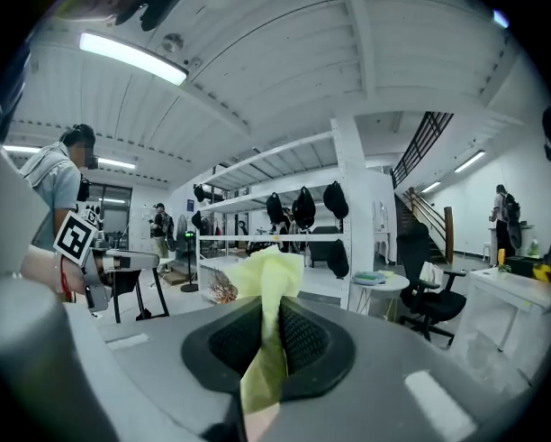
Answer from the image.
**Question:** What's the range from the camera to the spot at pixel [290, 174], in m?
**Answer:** approx. 1.838 meters

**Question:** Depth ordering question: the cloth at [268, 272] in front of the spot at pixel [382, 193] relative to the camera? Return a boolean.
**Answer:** true

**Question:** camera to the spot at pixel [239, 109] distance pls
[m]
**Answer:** approx. 1.713 meters

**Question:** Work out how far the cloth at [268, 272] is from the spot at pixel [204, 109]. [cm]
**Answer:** approx. 223.5 centimeters

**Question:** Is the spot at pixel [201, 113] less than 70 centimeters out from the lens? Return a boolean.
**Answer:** false

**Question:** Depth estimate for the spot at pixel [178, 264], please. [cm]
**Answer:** approx. 310.8 centimeters

